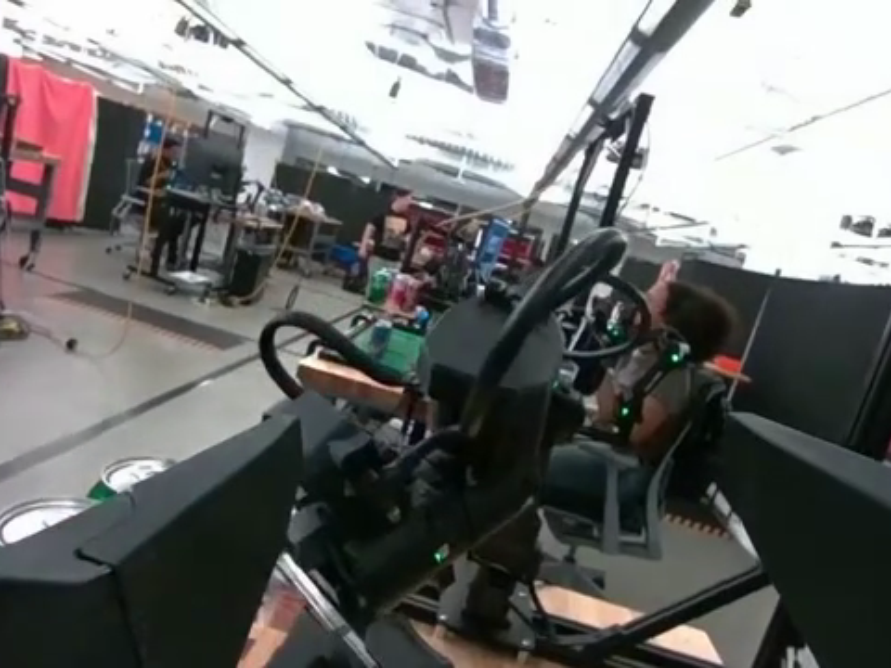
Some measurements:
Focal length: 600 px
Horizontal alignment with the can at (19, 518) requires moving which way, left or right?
Left.
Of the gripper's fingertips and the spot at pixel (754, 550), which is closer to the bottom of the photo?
The spot at pixel (754, 550).
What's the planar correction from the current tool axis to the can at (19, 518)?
8 inches left, 5 inches down.
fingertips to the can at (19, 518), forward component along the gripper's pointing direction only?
5 inches.
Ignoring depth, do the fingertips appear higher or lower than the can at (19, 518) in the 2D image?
Higher.
